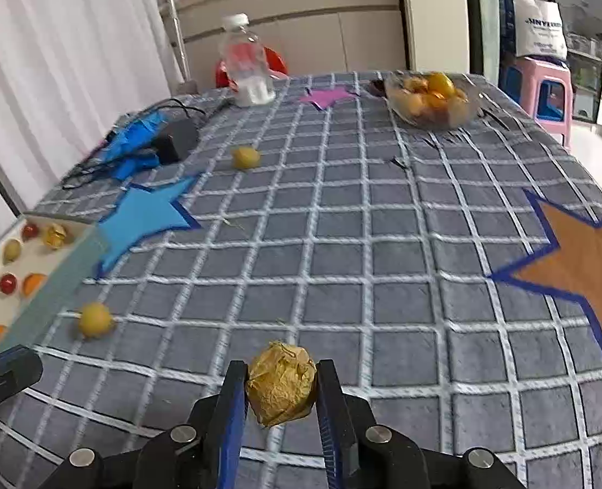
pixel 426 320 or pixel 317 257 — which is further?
pixel 317 257

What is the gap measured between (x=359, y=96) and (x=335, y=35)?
1.145 metres

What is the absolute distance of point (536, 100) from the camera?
1234mm

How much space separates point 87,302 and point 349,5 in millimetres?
1576

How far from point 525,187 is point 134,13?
1617mm

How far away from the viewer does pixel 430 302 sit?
194mm

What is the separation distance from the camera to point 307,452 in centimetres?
14.1

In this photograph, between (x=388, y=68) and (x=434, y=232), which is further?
(x=388, y=68)

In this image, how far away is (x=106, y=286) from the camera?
254 millimetres

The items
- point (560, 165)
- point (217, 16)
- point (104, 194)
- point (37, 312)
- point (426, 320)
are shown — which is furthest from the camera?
point (217, 16)

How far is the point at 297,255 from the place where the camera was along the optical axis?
24.4cm

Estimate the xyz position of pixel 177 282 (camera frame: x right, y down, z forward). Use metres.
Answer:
(-0.093, 0.028, 0.242)

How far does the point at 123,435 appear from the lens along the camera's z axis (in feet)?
0.505

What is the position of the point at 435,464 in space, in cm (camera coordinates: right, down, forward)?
(3.4, 5.2, 6.5)

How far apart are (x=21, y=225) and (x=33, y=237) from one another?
2.9cm

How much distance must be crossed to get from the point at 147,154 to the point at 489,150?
411 mm

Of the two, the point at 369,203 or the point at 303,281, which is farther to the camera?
the point at 369,203

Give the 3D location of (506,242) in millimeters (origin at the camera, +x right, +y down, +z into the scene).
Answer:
(155, -6, 222)

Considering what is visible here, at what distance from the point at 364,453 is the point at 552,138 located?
0.425m

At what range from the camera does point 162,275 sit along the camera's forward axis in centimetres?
25.2

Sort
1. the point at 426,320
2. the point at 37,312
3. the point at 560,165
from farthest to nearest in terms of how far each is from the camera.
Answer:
the point at 560,165 > the point at 37,312 > the point at 426,320

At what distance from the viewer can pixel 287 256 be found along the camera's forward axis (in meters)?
0.244

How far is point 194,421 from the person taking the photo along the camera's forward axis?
0.260 ft
